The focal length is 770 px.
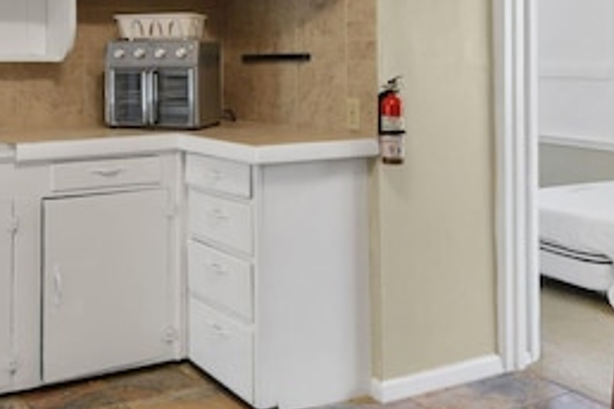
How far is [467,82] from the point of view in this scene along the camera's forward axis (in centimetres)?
308

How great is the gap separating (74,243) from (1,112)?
2.56 feet

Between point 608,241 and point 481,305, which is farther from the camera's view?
point 608,241

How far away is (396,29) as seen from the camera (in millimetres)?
2847

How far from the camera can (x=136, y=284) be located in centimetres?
297

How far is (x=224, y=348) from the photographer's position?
2.89 metres

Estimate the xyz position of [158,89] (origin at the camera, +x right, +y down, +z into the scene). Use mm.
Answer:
(-616, -475, 3122)

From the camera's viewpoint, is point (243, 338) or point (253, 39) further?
point (253, 39)

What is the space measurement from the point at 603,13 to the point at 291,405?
326 cm

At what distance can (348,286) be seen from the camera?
9.57ft

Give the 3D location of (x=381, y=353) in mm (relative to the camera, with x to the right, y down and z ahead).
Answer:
(248, 517, 2969)

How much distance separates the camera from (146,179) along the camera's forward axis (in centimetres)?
295

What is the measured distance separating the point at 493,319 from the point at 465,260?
290 millimetres

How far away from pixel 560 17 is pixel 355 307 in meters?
3.02

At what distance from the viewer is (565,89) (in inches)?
204

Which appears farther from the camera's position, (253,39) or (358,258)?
(253,39)

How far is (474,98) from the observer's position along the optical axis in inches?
123

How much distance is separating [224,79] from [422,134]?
1184 mm

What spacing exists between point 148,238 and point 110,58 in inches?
31.3

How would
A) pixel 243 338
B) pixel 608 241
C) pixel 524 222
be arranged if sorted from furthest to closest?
pixel 608 241 > pixel 524 222 > pixel 243 338

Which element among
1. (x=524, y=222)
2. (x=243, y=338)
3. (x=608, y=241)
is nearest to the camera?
(x=243, y=338)

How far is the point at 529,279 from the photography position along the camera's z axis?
132 inches

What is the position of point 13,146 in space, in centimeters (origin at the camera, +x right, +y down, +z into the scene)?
(-105, -20, 265)
